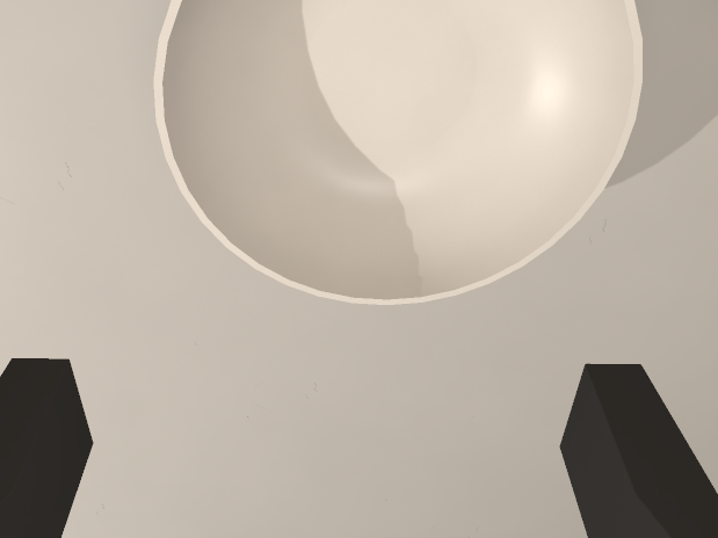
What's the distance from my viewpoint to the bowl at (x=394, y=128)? 12 in from the camera.
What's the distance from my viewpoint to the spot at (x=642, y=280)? 14 in from the camera.
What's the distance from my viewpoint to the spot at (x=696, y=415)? 16 in from the camera.
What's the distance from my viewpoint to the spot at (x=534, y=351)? 15 in from the camera.
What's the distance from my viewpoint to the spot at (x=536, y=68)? 11 in from the camera.
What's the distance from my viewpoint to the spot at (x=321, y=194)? 12 in from the camera.
